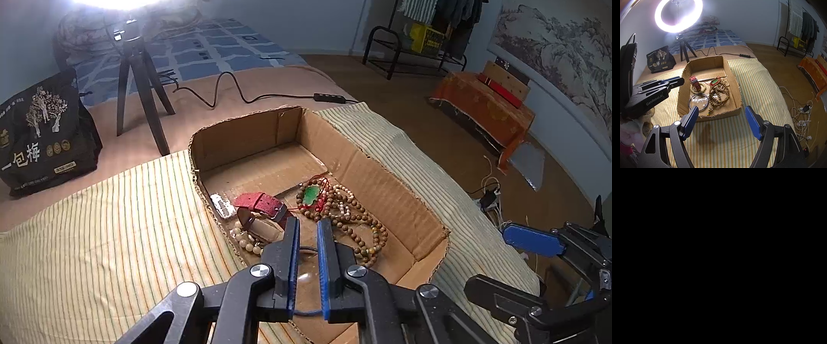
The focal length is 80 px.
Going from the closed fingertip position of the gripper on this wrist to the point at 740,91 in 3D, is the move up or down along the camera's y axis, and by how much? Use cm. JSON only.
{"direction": "up", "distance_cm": 2.2}

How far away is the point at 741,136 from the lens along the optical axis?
7.13 inches

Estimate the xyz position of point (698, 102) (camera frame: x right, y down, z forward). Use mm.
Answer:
(-79, 54, 257)

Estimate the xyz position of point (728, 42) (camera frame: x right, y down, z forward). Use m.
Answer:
(0.071, -0.440, 0.709)

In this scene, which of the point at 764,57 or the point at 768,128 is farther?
the point at 764,57

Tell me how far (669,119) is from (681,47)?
1.328 ft

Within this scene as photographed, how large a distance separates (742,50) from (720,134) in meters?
0.538

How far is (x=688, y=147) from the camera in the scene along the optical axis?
0.528 feet

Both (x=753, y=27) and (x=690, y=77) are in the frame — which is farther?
(x=753, y=27)

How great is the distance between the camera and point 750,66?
37.6 centimetres

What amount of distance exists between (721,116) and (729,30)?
1.550 meters

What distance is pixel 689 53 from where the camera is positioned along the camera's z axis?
55.0cm

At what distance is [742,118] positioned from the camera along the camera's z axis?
0.218 metres

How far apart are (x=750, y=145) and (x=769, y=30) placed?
2059 millimetres

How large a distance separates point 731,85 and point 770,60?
113.2cm

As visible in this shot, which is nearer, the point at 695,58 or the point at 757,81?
the point at 757,81

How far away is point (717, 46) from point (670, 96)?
1.790ft

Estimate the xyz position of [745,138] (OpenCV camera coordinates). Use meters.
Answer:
(0.065, 0.143, 0.177)

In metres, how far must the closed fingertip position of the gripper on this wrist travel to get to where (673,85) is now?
0.107

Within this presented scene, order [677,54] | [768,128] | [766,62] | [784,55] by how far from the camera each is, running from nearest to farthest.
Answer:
[768,128], [677,54], [766,62], [784,55]

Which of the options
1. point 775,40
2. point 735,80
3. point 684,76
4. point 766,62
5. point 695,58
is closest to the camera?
point 735,80

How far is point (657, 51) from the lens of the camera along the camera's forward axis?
1.164ft

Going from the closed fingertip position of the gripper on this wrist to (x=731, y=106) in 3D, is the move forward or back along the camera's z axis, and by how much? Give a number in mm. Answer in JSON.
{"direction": "forward", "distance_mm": 112}

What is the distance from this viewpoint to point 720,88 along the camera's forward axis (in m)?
0.286

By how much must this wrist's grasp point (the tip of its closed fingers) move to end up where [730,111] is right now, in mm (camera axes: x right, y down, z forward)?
(18, 21, 44)

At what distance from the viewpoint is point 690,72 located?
338 mm

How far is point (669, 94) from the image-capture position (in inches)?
11.43
